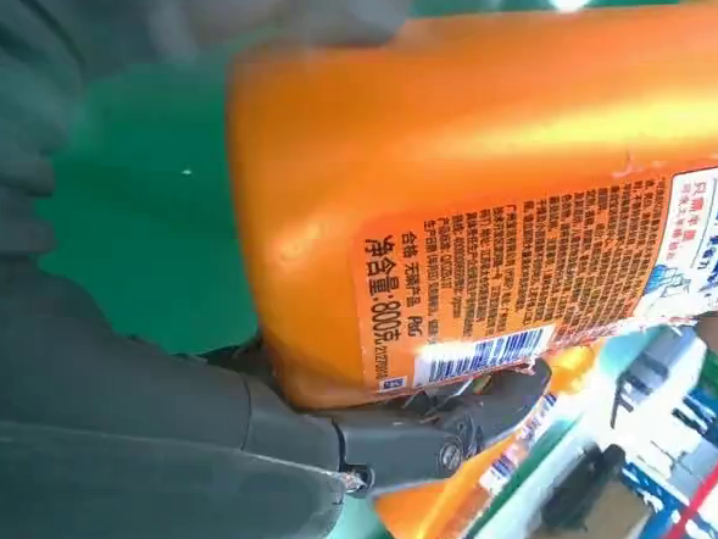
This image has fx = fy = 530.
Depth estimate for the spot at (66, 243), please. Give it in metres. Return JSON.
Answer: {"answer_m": 0.20}
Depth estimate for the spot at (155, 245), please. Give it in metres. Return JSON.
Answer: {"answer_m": 0.22}
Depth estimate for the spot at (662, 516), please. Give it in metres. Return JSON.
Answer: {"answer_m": 1.91}
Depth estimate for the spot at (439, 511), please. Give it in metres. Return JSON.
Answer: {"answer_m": 0.41}
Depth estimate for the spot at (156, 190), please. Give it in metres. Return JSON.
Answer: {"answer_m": 0.21}
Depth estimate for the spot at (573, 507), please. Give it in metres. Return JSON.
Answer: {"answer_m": 0.79}
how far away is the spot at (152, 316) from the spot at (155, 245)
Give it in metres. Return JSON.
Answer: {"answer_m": 0.04}
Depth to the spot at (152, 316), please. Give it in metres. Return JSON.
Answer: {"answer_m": 0.24}
